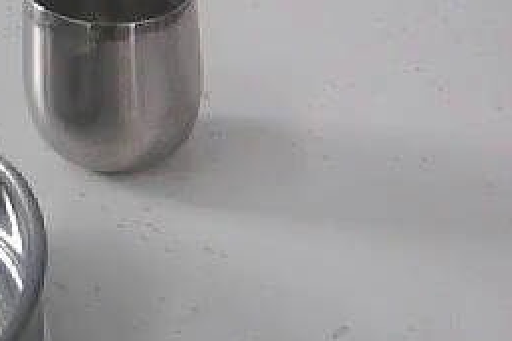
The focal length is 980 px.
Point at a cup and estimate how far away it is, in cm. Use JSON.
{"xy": [114, 64], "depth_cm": 36.8}
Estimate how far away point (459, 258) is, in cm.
38.1
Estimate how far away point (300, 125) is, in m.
0.451
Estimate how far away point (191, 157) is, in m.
0.424
